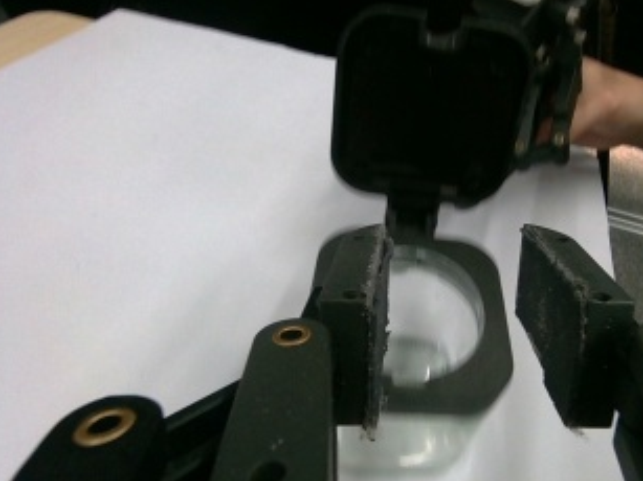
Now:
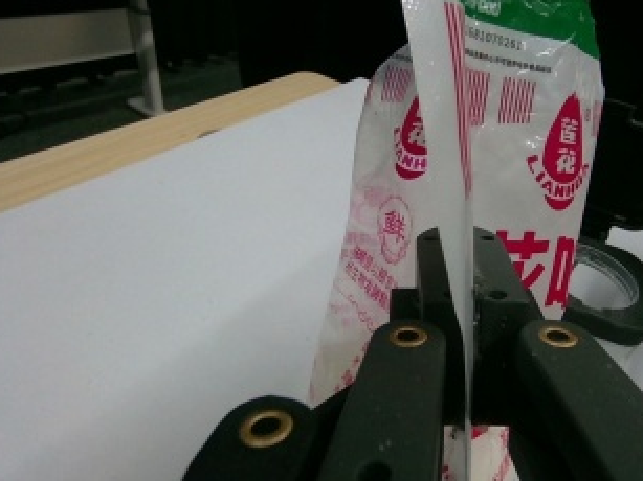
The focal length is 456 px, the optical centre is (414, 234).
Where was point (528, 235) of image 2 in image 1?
out of view
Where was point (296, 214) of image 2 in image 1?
out of view
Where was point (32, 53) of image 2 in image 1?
out of view
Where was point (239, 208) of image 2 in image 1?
out of view
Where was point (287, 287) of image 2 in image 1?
out of view
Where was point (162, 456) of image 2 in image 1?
out of view
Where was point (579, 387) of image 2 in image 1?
on the gripper
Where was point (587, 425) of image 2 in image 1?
on the gripper
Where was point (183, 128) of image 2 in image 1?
out of view
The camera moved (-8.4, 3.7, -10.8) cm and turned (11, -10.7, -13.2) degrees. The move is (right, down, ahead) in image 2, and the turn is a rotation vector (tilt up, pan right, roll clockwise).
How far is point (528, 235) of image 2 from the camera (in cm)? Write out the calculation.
In image 1: out of view, so can't triangulate
Depth ≈ 14.1 cm
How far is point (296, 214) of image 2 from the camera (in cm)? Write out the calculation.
In image 1: out of view, so can't triangulate
Depth ≈ 38.9 cm
